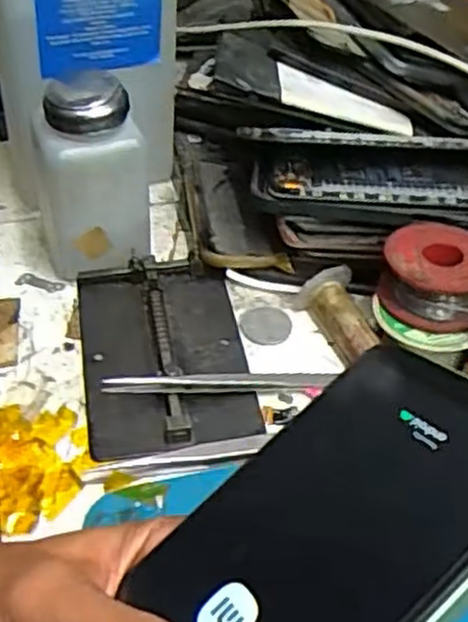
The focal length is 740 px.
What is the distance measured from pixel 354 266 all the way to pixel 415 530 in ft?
0.759

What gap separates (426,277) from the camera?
0.340 metres

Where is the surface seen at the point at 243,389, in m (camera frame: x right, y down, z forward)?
(0.004, 0.037, 0.350)

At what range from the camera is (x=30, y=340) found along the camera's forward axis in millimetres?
375

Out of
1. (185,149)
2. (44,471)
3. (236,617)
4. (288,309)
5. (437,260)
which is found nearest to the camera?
(236,617)

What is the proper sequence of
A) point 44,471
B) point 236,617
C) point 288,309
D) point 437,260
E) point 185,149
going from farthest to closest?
point 185,149, point 288,309, point 437,260, point 44,471, point 236,617

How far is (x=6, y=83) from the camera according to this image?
1.513 feet

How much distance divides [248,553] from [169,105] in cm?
31.5

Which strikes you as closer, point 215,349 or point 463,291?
point 463,291

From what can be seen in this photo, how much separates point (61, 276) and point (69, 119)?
0.310 feet

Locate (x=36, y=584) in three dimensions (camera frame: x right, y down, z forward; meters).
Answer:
(-0.049, 0.067, 0.183)

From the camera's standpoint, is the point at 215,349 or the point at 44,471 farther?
the point at 215,349

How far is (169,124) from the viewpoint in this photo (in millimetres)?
459

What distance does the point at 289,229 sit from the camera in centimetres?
39.2

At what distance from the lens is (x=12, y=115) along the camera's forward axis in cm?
48.0

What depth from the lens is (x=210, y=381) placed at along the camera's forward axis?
34.5 centimetres

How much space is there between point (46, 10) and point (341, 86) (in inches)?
6.71

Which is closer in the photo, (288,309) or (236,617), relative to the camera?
(236,617)

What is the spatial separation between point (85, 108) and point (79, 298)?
0.105 m

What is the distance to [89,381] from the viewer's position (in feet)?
1.182

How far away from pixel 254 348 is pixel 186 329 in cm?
3.7

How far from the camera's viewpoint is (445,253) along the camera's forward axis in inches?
14.06

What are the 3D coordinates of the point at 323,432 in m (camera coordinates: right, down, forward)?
(0.025, 0.035, 0.217)
